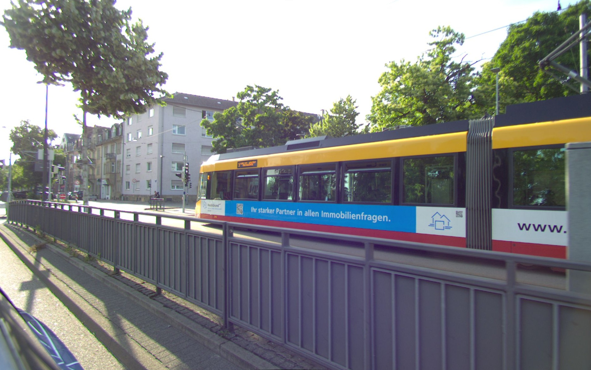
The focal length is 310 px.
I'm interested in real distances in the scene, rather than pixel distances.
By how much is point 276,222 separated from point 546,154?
314 inches

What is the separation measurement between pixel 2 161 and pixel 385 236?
19135 mm

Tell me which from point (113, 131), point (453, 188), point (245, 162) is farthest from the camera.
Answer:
point (113, 131)

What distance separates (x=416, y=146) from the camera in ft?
25.5

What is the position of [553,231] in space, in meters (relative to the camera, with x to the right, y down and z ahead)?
(5.03, 0.89, 5.89)

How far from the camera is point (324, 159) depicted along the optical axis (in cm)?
967

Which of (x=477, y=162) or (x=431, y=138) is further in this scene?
(x=431, y=138)

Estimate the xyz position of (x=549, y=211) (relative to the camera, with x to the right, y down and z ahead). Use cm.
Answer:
(501, 52, 595)

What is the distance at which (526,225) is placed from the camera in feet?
20.2

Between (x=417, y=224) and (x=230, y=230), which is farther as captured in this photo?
(x=230, y=230)

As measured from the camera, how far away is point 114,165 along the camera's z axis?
60308 mm

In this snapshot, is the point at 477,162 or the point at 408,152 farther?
the point at 408,152

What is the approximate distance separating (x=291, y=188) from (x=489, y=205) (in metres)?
7.38

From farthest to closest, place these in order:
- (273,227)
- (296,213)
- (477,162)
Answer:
(273,227) > (296,213) > (477,162)

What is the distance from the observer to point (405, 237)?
777 cm

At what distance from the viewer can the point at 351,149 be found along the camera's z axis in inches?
358

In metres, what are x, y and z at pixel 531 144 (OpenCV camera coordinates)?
(4.90, -0.77, 6.26)

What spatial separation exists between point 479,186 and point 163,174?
47.8m

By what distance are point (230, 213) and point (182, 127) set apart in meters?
41.0

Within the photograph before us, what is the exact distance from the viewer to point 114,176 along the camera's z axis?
2367 inches

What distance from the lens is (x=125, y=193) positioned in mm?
56121

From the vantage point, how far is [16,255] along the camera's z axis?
7.07 m

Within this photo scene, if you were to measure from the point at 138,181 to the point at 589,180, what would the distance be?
57625mm
